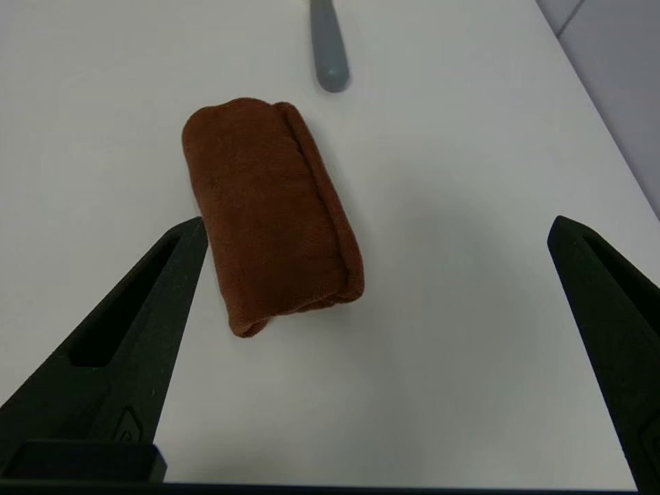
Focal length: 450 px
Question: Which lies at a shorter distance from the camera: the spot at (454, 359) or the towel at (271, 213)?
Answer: The towel at (271, 213).

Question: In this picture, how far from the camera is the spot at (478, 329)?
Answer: 28.0cm.

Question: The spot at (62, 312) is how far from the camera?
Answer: 25.9cm.

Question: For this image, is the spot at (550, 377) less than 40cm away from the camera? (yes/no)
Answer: Yes.

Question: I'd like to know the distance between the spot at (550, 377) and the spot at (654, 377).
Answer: 22.3cm.

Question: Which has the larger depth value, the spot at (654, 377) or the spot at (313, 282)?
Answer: The spot at (313, 282).

